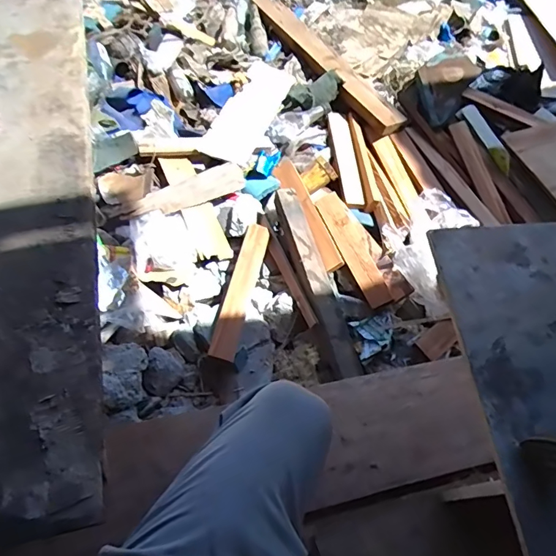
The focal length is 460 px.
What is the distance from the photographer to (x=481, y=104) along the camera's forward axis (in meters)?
1.407

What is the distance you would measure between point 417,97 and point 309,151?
0.404 metres

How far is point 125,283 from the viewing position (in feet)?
3.428

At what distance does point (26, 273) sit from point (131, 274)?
505mm

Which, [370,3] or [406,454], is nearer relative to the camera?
[406,454]

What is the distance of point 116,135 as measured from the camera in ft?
4.082

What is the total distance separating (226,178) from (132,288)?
1.187ft

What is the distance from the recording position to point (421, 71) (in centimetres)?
138.5

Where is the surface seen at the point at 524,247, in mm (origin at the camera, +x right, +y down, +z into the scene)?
(291, -37, 540)

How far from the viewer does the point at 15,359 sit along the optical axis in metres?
0.520

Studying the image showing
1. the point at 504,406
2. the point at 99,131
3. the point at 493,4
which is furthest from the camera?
the point at 493,4

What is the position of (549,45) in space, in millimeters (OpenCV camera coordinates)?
(929, -797, 1563)

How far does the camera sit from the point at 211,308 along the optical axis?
3.408 feet

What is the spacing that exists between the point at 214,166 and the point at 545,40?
4.134 ft

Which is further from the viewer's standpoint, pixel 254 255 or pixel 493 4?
pixel 493 4

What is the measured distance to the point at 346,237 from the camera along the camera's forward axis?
42.21 inches

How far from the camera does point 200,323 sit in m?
1.025

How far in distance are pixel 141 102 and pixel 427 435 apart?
3.705 feet

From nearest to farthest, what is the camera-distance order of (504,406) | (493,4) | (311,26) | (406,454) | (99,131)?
1. (504,406)
2. (406,454)
3. (99,131)
4. (311,26)
5. (493,4)

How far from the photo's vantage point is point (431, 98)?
4.396 feet

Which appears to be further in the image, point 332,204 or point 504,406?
point 332,204

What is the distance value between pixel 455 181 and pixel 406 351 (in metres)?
0.533

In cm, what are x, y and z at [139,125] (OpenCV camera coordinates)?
(-39.8, -44.1, 131.8)
